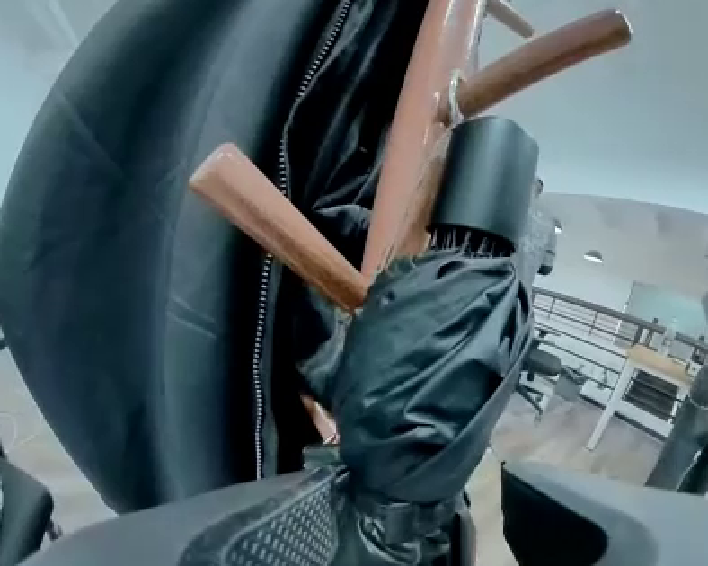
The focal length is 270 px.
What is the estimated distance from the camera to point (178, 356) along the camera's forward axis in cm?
13.5

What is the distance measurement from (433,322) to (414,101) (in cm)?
10.9

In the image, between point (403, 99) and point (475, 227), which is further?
point (403, 99)

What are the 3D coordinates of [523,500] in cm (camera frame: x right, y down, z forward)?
(5.3, 7.1, 5.9)

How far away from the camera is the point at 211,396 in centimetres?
14.8

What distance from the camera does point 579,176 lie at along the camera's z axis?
3004 millimetres

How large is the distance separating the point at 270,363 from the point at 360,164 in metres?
0.143

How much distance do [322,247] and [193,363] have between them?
0.326 ft

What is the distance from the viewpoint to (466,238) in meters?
0.108

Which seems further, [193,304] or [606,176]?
[606,176]

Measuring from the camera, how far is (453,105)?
0.381 ft

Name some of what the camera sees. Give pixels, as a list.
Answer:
- umbrella (426,401)

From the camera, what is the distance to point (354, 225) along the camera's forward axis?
16.5cm

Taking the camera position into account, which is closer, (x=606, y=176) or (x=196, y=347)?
(x=196, y=347)

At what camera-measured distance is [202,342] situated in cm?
14.2

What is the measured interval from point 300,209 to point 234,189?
81 millimetres

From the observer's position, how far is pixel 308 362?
0.180 meters

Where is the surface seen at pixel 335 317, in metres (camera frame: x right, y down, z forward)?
(-0.013, 0.023, 0.185)
